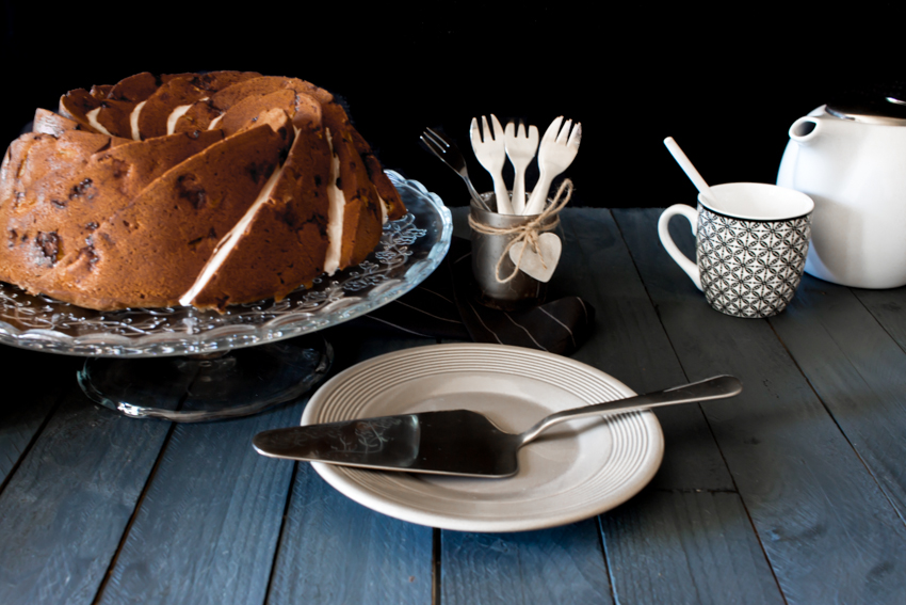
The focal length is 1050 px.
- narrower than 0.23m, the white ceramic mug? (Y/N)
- Y.
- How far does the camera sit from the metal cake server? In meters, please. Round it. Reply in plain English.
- It's about 0.56m away.
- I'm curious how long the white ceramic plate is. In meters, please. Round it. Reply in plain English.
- Roughly 0.19m at its longest.
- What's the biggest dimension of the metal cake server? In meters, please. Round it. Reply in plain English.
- Approximately 0.25m.
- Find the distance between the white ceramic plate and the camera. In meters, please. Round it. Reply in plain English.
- Its depth is about 0.60m.
